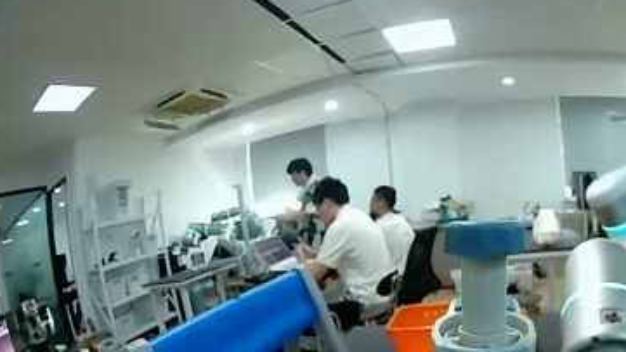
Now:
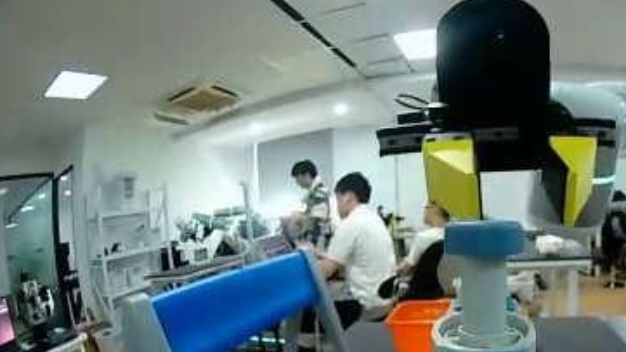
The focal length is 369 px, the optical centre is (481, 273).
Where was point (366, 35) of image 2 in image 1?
[354, 30]
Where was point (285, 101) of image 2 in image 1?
[275, 100]
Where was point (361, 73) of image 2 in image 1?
[351, 69]
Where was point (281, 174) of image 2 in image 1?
[276, 172]
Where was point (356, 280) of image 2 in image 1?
[353, 281]
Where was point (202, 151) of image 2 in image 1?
[194, 155]
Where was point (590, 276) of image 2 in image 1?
hidden
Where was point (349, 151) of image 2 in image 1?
[341, 147]
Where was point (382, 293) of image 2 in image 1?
[380, 291]
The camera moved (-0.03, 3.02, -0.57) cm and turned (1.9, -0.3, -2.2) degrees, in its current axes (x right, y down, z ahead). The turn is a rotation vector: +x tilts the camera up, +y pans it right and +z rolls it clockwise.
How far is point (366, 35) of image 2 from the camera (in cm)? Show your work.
In image 1: (354, 30)
Lens distortion: too large to triangulate
Estimated depth ≈ 258.1 cm
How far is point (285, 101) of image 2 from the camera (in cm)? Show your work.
In image 1: (275, 100)
Lens distortion: too large to triangulate
Estimated depth ≈ 366.3 cm
